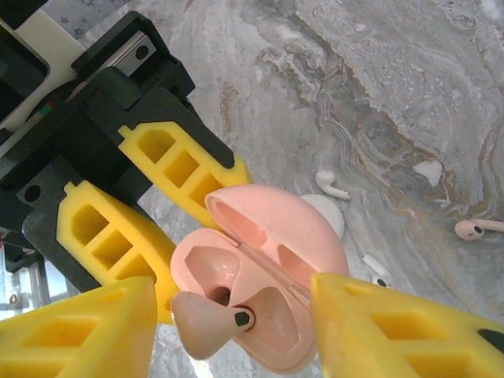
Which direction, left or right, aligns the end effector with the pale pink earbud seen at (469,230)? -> right
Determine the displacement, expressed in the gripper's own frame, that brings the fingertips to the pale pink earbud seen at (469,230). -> right by 15.4 centimetres, down by 8.0 centimetres, forward by 12.8 centimetres
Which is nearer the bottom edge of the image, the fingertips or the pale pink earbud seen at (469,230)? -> the fingertips
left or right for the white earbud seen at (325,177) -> right
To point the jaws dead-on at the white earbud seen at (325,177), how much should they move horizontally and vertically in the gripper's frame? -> right by 7.6 centimetres, down by 8.1 centimetres
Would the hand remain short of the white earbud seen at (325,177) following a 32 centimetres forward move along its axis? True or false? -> false
